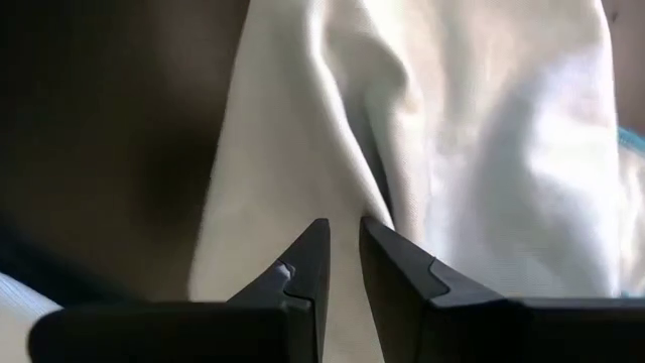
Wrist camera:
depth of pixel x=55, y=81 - 4.6 inches
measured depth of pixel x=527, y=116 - 4.8 inches
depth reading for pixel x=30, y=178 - 4.8 inches
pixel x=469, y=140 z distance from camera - 4.9 inches
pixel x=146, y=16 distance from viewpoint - 4.7 inches
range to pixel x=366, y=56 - 4.3 inches
